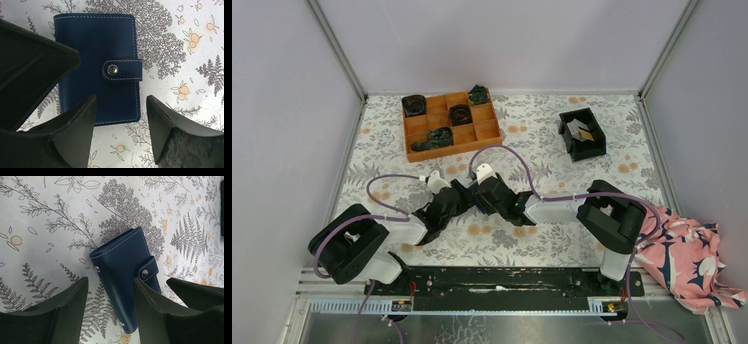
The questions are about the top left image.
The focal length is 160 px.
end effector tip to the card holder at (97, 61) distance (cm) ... 4.0
